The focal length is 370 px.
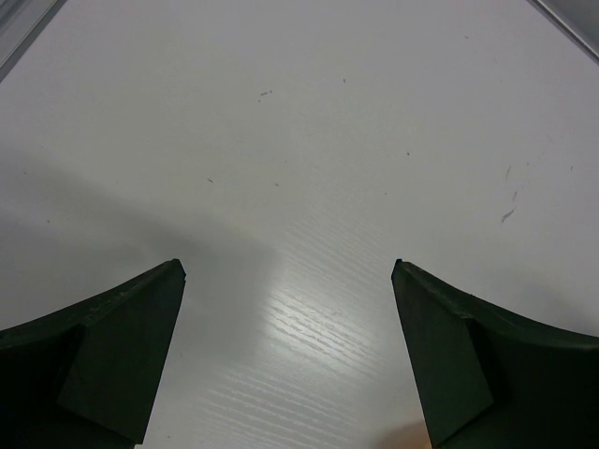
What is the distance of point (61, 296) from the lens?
0.20 m

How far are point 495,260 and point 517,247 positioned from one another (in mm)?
28

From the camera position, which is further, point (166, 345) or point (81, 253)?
point (81, 253)

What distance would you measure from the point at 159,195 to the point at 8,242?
79mm

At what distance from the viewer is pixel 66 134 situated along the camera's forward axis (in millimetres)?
206

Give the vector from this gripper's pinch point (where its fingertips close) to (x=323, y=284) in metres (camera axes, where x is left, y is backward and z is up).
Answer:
(-0.020, -0.098, -0.022)

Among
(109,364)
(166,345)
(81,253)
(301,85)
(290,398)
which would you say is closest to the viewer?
(109,364)

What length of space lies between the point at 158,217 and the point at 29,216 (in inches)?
2.56

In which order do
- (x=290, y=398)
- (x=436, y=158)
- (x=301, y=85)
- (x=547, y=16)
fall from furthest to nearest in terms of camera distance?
1. (x=547, y=16)
2. (x=436, y=158)
3. (x=301, y=85)
4. (x=290, y=398)

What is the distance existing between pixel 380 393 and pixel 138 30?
28.6 centimetres

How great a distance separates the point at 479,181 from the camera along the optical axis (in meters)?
0.31

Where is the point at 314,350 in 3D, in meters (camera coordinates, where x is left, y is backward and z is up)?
(-0.007, -0.239, -0.082)

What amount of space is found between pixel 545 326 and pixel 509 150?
287 millimetres

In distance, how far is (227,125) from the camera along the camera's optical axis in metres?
0.24

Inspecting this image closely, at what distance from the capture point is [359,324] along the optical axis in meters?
0.25

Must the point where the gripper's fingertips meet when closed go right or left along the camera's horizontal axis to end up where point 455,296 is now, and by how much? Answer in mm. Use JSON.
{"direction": "right", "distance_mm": 49}

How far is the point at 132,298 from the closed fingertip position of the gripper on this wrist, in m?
0.06

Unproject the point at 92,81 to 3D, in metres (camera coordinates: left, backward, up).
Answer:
(0.124, -0.214, 0.084)

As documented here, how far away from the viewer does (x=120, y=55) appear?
221mm

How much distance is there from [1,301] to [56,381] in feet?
0.50

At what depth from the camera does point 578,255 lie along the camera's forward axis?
13.22 inches

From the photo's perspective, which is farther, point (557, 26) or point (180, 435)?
point (557, 26)

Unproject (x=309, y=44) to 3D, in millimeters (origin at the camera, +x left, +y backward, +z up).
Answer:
(-5, -267, 132)

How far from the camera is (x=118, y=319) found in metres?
0.10

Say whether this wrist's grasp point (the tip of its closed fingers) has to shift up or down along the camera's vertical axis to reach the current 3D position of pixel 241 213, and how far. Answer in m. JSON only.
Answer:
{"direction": "up", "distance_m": 0.026}

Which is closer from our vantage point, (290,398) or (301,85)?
(290,398)

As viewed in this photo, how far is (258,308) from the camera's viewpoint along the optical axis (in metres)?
0.23
